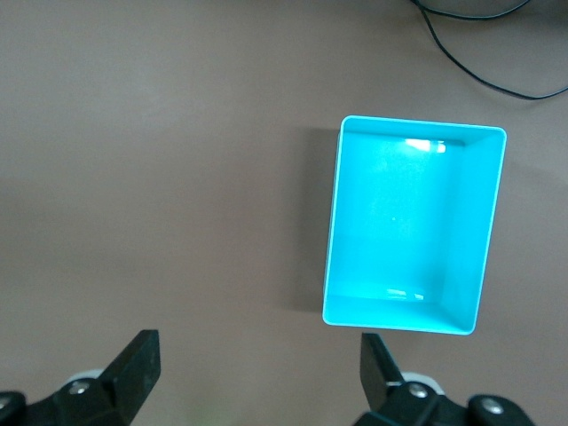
<question>How far back from the lens is the spot at (138, 122)? Reply in plain English.</question>
<answer>In camera coordinates, the spot at (138, 122) has a depth of 0.600 meters.</answer>
<question>i need the depth for the spot at (43, 48)
Reply in plain English.</question>
<answer>From the look of it, the spot at (43, 48) is 0.585 meters from the camera.</answer>
<question>the spot at (55, 243) vs the spot at (109, 395), which is further away
Reply in plain English.</question>
<answer>In terms of distance to the camera, between the spot at (55, 243) and the spot at (109, 395) the larger belongs to the spot at (55, 243).</answer>
